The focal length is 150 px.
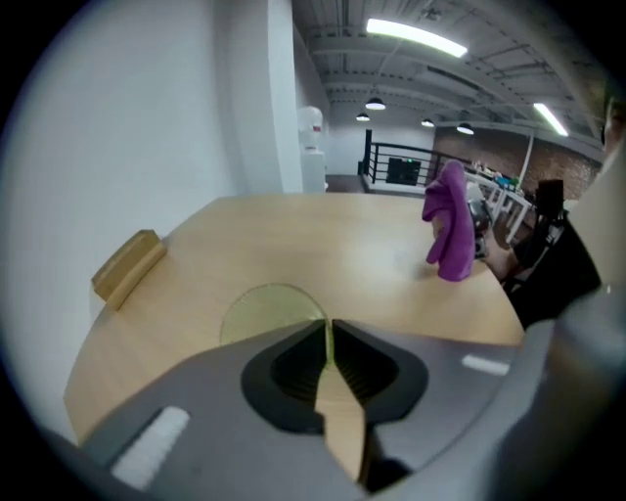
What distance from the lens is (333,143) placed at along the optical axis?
12.013 feet

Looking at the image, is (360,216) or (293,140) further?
(293,140)

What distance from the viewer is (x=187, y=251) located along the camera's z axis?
29.7cm

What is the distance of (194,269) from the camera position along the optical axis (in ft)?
0.832

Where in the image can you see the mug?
(263,310)

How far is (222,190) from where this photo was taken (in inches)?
26.42

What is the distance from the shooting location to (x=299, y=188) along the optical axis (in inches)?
46.49

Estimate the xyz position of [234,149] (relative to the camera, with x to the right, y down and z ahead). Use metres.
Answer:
(-0.494, -0.563, 0.678)

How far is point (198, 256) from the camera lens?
28.2cm

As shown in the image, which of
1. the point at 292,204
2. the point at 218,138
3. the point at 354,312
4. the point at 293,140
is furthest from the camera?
the point at 293,140

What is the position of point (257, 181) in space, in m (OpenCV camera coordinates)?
(-0.397, -0.418, 0.840)

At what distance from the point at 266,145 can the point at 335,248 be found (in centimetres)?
77.5

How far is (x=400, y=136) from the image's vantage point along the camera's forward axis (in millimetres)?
3228

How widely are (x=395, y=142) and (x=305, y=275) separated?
482.5 cm

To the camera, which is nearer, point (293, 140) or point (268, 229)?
point (268, 229)

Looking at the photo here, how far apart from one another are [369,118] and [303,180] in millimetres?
3583

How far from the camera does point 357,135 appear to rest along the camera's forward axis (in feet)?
11.234

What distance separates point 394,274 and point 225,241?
0.370 m
